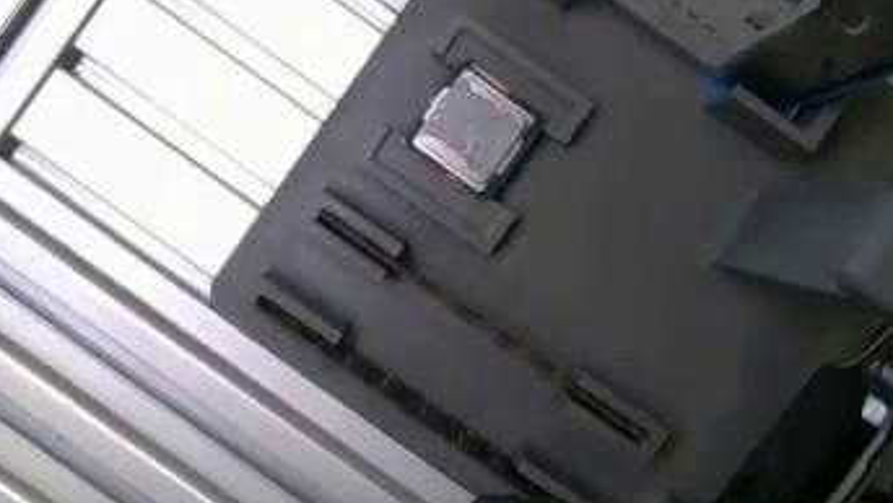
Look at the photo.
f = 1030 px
<question>the depth at the processor chip near (478, 130)?</question>
<answer>35.6 centimeters</answer>
<question>Check whether the width of the processor chip near (478, 130) is under 5.5 centimeters.</question>
<answer>yes</answer>
